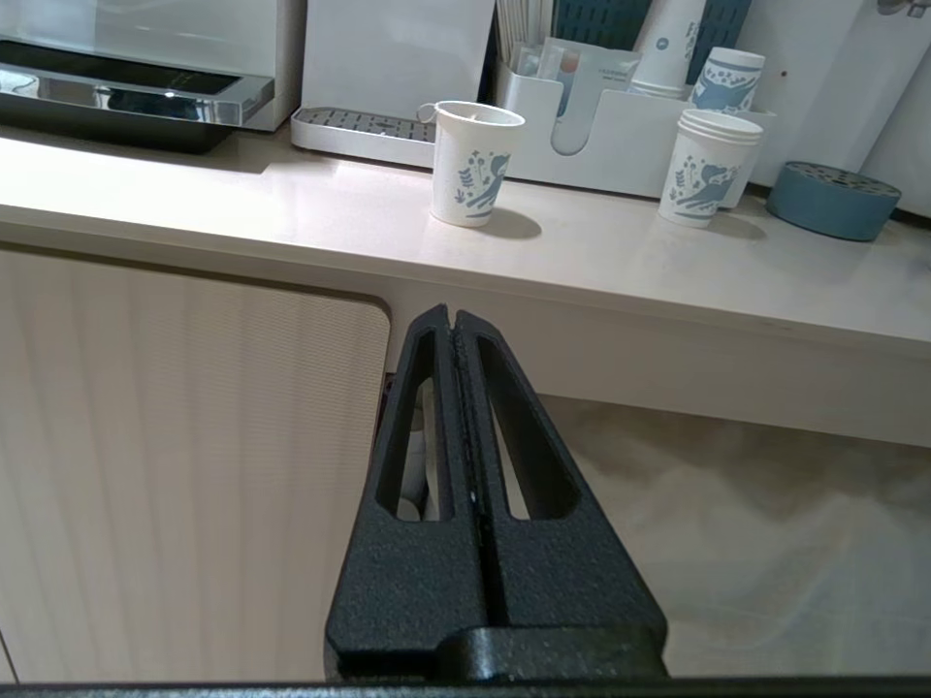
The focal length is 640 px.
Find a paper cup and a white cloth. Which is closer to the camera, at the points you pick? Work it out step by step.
Paper cup: pixel (730, 74), depth: about 64.7 cm
White cloth: pixel (790, 529), depth: about 76.1 cm
Depths: 64.7 < 76.1
Closer: paper cup
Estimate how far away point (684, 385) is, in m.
0.531
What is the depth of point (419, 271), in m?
0.479
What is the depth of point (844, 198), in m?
0.672
